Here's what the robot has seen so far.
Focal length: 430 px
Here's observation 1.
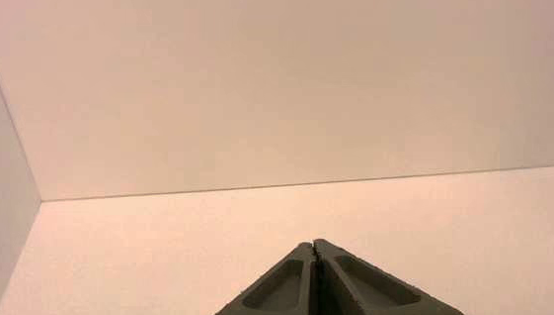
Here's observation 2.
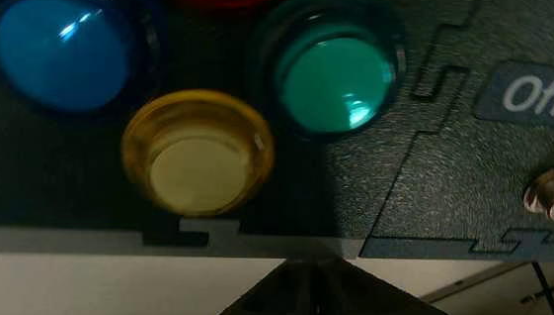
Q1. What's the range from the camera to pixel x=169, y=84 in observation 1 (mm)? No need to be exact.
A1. About 580mm.

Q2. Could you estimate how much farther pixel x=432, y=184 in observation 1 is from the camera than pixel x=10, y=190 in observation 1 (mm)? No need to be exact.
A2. About 158mm.

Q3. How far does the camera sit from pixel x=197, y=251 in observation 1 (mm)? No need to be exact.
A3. About 597mm.

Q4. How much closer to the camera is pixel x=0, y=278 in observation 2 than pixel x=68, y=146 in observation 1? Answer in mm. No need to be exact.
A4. 376mm.

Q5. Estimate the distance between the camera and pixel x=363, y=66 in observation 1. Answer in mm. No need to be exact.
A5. About 606mm.

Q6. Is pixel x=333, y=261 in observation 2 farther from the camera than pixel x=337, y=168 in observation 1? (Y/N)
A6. N.

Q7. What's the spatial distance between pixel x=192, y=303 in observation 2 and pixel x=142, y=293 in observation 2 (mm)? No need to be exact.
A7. About 33mm.

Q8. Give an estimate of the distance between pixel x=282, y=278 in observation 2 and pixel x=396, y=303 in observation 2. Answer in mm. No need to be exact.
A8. About 30mm.

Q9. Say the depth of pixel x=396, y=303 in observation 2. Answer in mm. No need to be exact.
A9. About 87mm.

